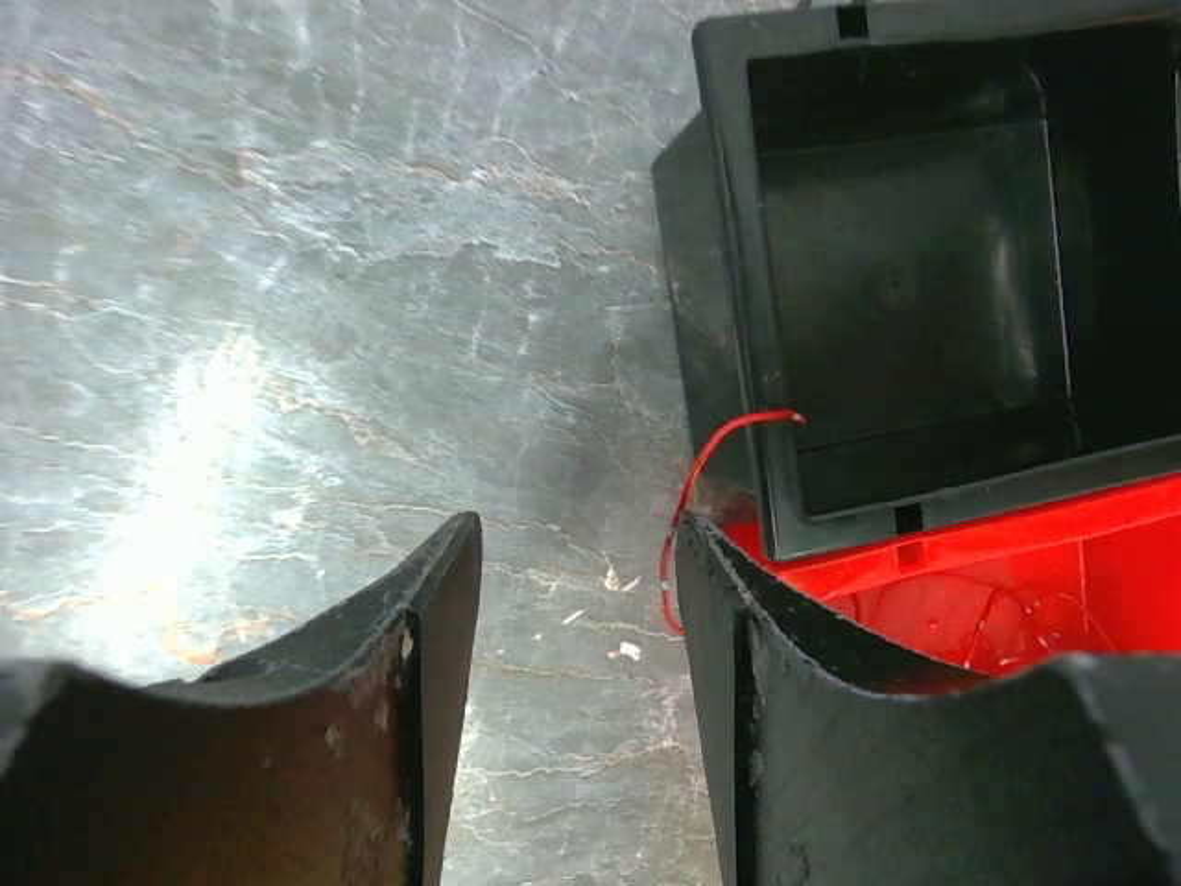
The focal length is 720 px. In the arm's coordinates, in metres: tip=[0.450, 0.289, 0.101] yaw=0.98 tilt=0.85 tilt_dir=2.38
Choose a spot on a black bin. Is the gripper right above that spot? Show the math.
Black bin: at (919, 198)
Where the gripper would land: (528, 488)
Gap right in the image ≈ 0.133 m
Gap up in the image ≈ 0.096 m
Image right, in the arm's axes = (cos(yaw), sin(yaw)) = (cos(0.98), sin(0.98)) = (0.557, 0.830)
Image up, in the arm's axes = (-sin(yaw), cos(yaw)) = (-0.830, 0.557)
Move = gap right × image right + gap up × image up = 0.133 × (0.557, 0.830) + 0.096 × (-0.830, 0.557) = (-0.006, 0.164) m
New position = tip + move = (0.450, 0.289) + (-0.006, 0.164) = (0.444, 0.453) m
Length of the move = √((-0.006)² + 0.164²) = 0.164 m
Lined up (within 0.02 m)? 0.164 ≥ 0.02, so no
